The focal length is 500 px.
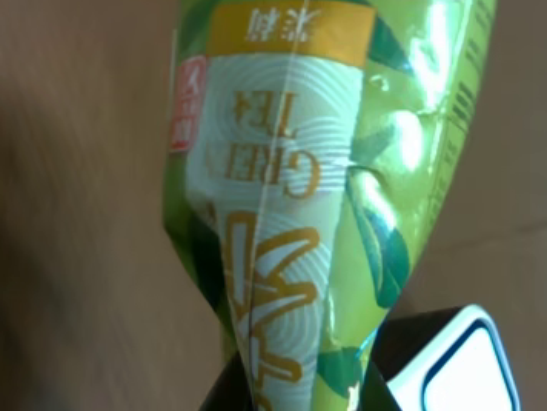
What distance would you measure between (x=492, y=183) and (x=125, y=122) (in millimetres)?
252

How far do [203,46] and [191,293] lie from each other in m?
0.158

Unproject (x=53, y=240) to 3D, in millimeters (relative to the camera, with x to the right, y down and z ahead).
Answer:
(-76, 12, 176)

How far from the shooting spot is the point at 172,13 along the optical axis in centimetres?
27.1

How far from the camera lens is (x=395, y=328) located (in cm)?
30.5

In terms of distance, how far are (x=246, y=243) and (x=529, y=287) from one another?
1.089ft

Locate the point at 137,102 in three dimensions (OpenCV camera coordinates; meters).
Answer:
(-0.061, -0.047, 0.229)

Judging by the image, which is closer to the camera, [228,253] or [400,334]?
[228,253]

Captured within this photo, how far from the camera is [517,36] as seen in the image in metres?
0.320

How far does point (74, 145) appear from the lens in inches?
7.65

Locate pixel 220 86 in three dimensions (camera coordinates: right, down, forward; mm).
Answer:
(-8, -18, 77)

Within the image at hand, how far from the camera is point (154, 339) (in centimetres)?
19.9

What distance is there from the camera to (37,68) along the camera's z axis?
191mm

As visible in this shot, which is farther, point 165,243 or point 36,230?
point 165,243

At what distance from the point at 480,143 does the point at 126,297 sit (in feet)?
0.859

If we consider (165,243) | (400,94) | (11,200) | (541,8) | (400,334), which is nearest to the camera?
(400,94)

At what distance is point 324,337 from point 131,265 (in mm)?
145

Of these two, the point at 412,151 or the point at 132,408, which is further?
the point at 132,408

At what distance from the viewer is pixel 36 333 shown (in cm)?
16.2

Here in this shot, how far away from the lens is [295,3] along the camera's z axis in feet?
0.237

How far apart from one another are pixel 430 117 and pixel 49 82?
0.543 feet

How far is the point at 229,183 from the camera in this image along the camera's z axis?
75 millimetres

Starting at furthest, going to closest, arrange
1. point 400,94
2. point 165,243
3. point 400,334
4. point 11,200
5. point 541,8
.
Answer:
point 541,8, point 400,334, point 165,243, point 11,200, point 400,94
